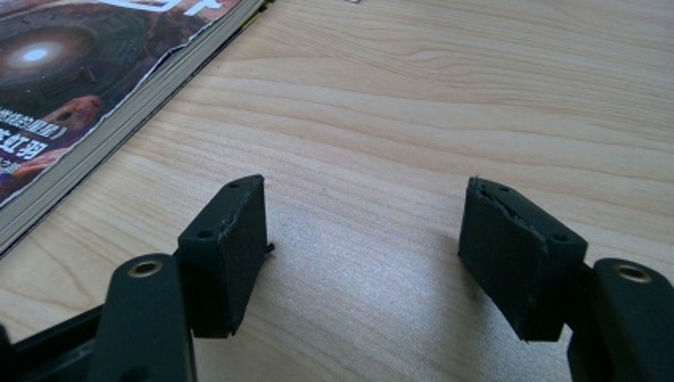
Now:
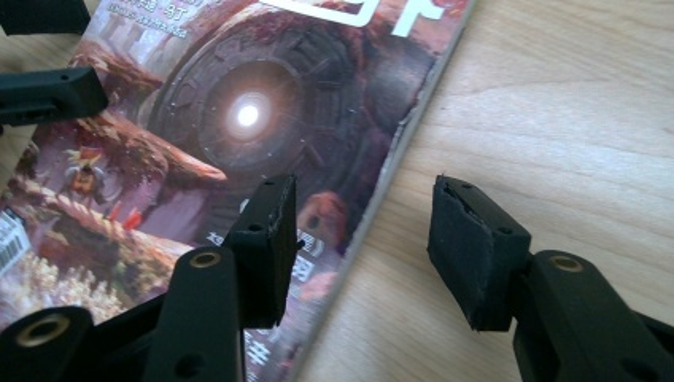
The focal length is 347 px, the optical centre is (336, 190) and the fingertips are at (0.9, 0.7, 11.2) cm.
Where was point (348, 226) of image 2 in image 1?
[99, 114]
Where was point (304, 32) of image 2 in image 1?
[115, 14]
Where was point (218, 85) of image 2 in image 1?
[14, 36]
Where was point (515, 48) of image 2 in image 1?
[276, 41]
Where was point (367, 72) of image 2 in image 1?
[156, 30]
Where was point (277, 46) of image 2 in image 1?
[87, 20]
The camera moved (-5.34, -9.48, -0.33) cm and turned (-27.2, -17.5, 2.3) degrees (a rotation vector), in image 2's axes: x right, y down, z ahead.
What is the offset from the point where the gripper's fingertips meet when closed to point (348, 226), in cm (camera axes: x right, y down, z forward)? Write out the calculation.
Match in image 1: (99, 114)
Lens distortion: small
Without the rotation = (99, 114) rotated by (27.2, 17.5, -2.3) degrees = (192, -55)
Disparity in y = -55 - 226 = -281 px
Pixels from centre = -55 - 190 = -245 px
Depth = (focal length * move down - pixels from centre * move ahead) / disparity = (347 * (-9.48) - (-245) * (-0.33)) / (-281) = (-3289.56 - 80.85) / (-281) = -3370.41 / (-281) = 12.0 cm
Right of the camera = (x - centre x) * depth / focal length = (348 - 336) * 12.0 / 347 = 0.4 cm
Down from the camera = (y - centre y) * depth / focal length = (226 - 190) * 12.0 / 347 = 1.2 cm
Offset = (right, down, depth) - fingertips = (0.4, 1.2, 12.0) - (0.9, 0.7, 11.2) = (-0.5, 0.5, 0.8) cm
Between the fingers? maybe
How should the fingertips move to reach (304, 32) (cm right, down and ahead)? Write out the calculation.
Match in image 1: (115, 14)
Lens distortion: small
Without the rotation = (115, 14) rotated by (27.2, 17.5, -2.3) degrees = (172, -207)
Disparity in y = -207 - 32 = -239 px
Pixels from centre = -207 - 190 = -397 px
Depth = (focal length * move down - pixels from centre * move ahead) / disparity = (347 * (-9.48) - (-397) * (-0.33)) / (-239) = (-3289.56 - 131.01) / (-239) = -3420.57 / (-239) = 14.3 cm
Right of the camera = (x - centre x) * depth / focal length = (304 - 336) * 14.3 / 347 = -1.3 cm
Down from the camera = (y - centre y) * depth / focal length = (32 - 190) * 14.3 / 347 = -6.5 cm
Offset = (right, down, depth) - fingertips = (-1.3, -6.5, 14.3) - (0.9, 0.7, 11.2) = (-2.2, -7.2, 3.1) cm
Between the fingers? no
